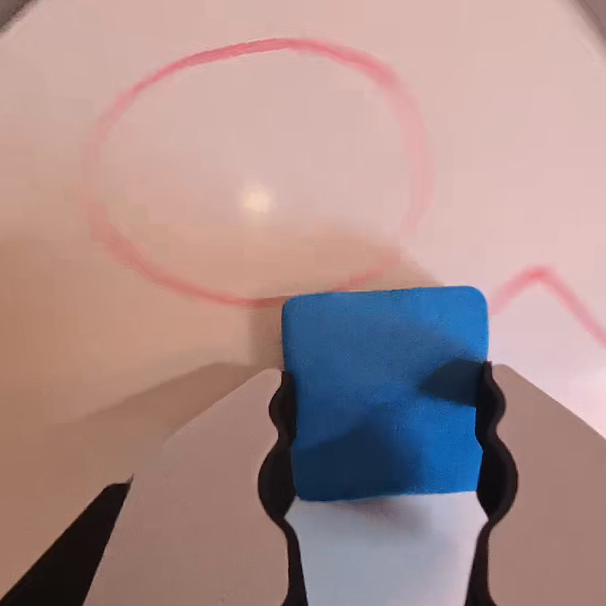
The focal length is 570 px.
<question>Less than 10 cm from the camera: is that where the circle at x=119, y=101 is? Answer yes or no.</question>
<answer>no</answer>
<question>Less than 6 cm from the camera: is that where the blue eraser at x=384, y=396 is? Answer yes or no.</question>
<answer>no</answer>
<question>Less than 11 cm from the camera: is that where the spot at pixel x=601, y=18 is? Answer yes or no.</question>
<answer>no</answer>
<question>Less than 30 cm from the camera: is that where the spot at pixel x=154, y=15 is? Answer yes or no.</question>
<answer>yes</answer>
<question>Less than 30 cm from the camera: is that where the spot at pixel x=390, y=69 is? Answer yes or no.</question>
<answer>yes</answer>
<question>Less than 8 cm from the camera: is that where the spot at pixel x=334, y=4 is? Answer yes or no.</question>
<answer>no</answer>
